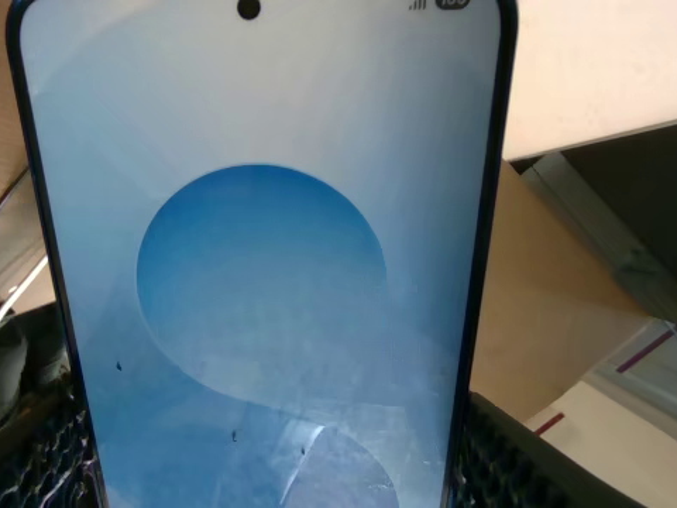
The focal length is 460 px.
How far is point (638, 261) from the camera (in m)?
0.866
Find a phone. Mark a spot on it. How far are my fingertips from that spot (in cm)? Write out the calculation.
Where the fingertips would meet: pixel (268, 416), depth ~ 9.5 cm
Phone: pixel (263, 282), depth ~ 7.8 cm
Ahead = object depth - fingertip depth = 7.8 - 9.5 = -1.7 cm
Right of the fingertips ~ -0.1 cm
Down from the fingertips ~ -2.9 cm
Straight-line distance = sqrt(ahead**2 + right**2 + down**2) = sqrt((-1.7)**2 + (-0.1)**2 + (-2.9)**2) = 3.4 cm
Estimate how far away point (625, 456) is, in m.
2.201
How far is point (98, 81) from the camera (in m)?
0.069
